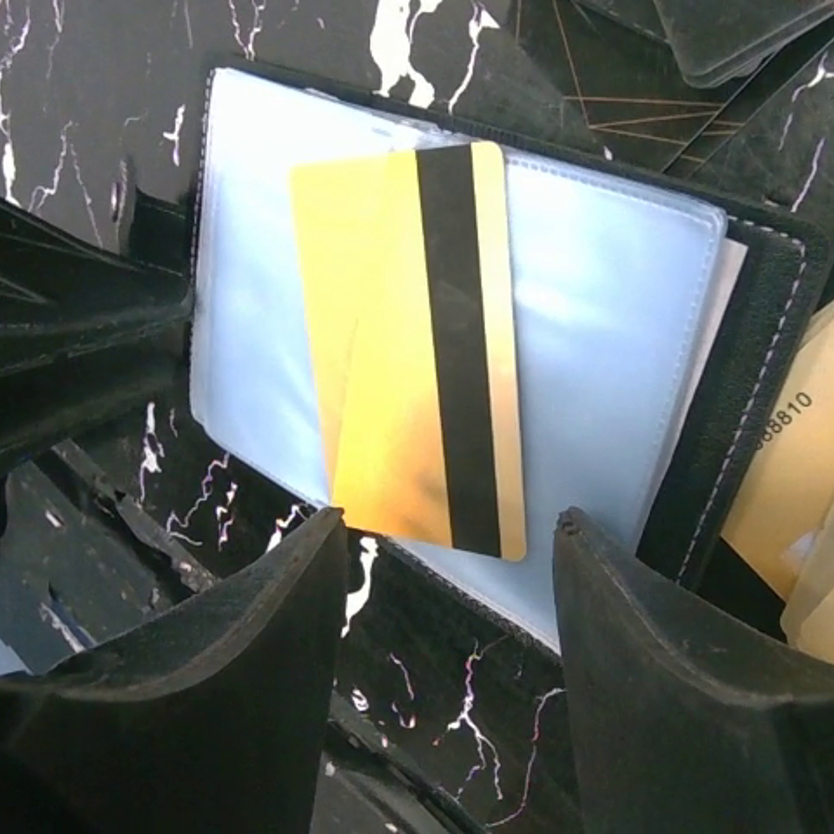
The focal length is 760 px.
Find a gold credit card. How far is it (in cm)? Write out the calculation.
Pixel: (398, 212)
Edge pixels: (396, 154), (423, 540)
Size in pixels = √((423 − 396)² + (540 − 154)²) = 387 px
Actual size ≈ 8.4 cm
Distance = focal length × actual size / size in pixels = 760 × 8.4 / 387 = 16.5 cm
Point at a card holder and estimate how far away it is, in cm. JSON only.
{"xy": [607, 386], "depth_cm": 13.9}
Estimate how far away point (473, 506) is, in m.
0.16
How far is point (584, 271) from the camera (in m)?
0.14
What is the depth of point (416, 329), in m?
0.16
